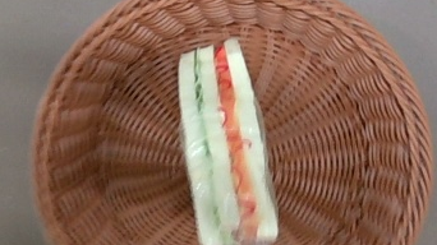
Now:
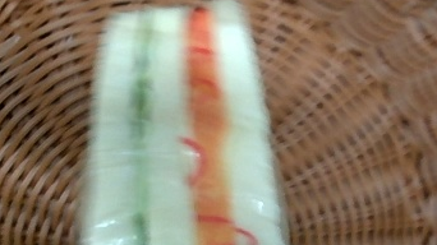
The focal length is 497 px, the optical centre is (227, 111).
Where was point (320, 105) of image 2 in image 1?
[299, 82]
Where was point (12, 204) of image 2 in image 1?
[150, 148]
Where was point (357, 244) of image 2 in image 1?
[329, 152]
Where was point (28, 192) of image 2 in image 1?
[158, 141]
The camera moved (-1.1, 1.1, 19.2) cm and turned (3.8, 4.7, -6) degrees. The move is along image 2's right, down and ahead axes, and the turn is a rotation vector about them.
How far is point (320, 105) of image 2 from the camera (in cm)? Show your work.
In image 1: (299, 82)
Lens distortion: small
Without the rotation = (299, 82) rotated by (-3.8, -4.7, 6) degrees = (259, 121)
Disparity in x = 259 − 320 = -61 px
Pixels from centre = 259 − 227 = 32 px
Depth = (focal length × move right − pixels from centre × move ahead) / disparity = (497 × (-1.1) − 32 × 19.2) / (-61) = (-546.7 − 614.4) / (-61) = -1161.1 / (-61) = 19.0 cm
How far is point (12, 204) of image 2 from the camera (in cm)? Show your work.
In image 1: (150, 148)
Lens distortion: small
Without the rotation = (150, 148) rotated by (-3.8, -4.7, 6) degrees = (102, 172)
Disparity in x = 102 − 12 = 90 px
Pixels from centre = 102 − 227 = -125 px
Depth = (focal length × move right − pixels from centre × move ahead) / disparity = (497 × (-1.1) − (-125) × 19.2) / 90 = (-546.7 − (-2400)) / 90 = 1853.3 / 90 = 20.6 cm
